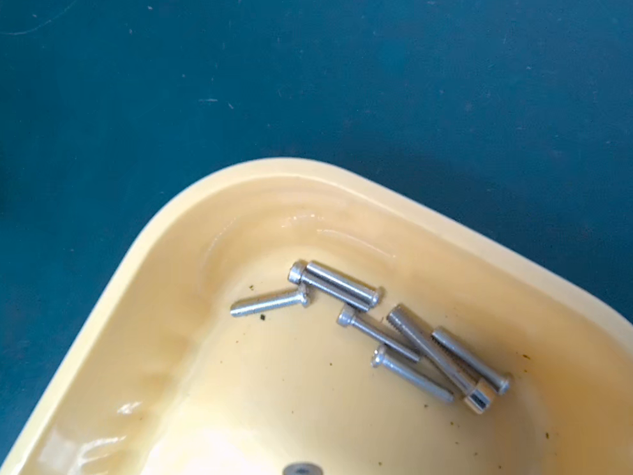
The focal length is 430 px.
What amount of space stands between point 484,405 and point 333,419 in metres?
0.06

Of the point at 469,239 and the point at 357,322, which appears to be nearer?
the point at 469,239

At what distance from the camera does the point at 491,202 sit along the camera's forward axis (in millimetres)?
199

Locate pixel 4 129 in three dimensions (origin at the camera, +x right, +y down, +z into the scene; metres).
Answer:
(-0.160, -0.051, 0.213)

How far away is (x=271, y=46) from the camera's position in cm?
22.4

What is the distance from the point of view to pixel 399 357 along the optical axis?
0.18 m

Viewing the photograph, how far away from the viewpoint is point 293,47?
22.4 centimetres

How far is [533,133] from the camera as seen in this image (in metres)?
0.21

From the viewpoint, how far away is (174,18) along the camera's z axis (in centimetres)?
23.0

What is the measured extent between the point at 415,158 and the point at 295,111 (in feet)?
0.20

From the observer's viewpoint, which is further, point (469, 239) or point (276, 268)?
point (276, 268)

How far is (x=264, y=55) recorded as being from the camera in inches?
8.76

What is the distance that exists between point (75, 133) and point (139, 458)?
149mm

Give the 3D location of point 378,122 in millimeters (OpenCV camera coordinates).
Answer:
(29, -50, 211)

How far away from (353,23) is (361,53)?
0.056 ft

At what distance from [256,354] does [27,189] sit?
5.41 inches

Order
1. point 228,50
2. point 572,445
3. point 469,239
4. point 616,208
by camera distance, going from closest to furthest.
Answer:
point 469,239
point 572,445
point 616,208
point 228,50

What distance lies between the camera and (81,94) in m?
0.22

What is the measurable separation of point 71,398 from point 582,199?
0.21 m

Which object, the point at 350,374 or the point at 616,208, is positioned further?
the point at 616,208

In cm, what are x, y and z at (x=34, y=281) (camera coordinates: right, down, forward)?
(-13.3, 1.9, 19.1)

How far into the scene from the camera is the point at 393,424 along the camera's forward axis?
0.17 m

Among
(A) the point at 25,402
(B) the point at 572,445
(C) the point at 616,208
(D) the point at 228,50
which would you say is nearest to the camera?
(B) the point at 572,445
